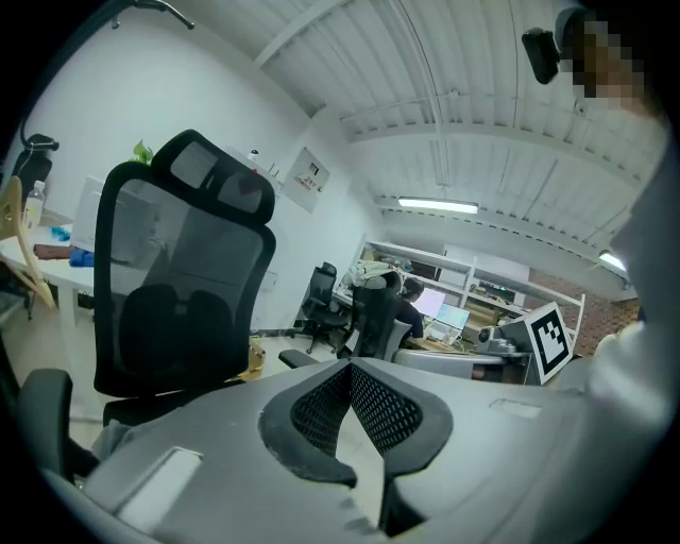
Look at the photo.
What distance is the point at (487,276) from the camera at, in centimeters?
190.4 cm
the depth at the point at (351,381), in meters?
0.097 m
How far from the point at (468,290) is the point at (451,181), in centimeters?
154.9 cm
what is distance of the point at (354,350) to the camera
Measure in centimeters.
111.6 cm
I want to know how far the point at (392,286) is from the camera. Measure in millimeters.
1054 mm
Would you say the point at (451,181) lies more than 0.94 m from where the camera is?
Yes
